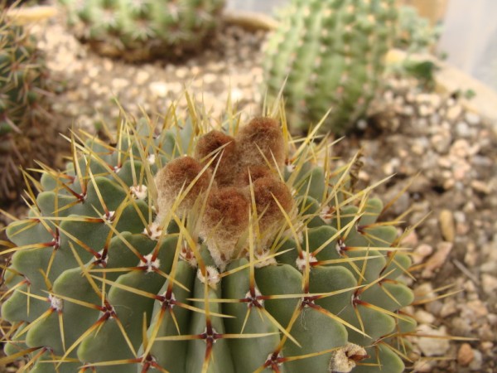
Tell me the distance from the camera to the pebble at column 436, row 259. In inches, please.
16.7in.

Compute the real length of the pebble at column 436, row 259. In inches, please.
0.9in.

